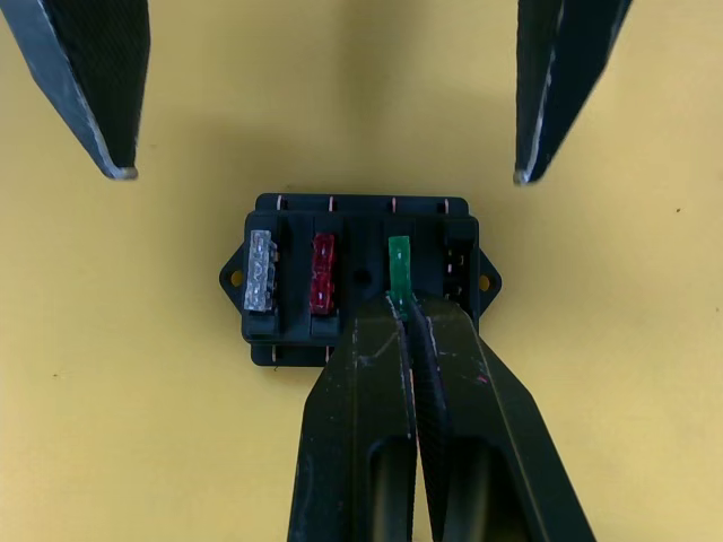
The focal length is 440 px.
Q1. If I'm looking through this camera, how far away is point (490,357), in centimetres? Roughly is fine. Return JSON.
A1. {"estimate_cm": 7}

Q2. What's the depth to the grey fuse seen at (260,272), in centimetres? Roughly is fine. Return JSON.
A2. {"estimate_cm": 12}

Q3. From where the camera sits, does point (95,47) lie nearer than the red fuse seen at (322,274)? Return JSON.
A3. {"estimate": true}

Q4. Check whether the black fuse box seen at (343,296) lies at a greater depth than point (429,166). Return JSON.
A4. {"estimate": false}

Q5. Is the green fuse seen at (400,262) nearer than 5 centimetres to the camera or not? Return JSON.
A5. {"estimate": false}

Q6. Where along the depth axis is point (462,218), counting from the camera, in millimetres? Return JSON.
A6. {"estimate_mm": 122}

